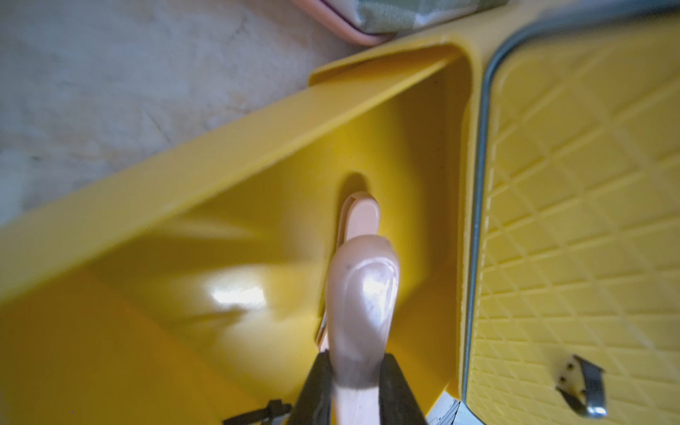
(1) For the fingers to point straight at the pink fruit knife at pixel (363, 294), how much horizontal and vertical travel is needed?
Solution: Right: 0.5cm; up: 3.5cm
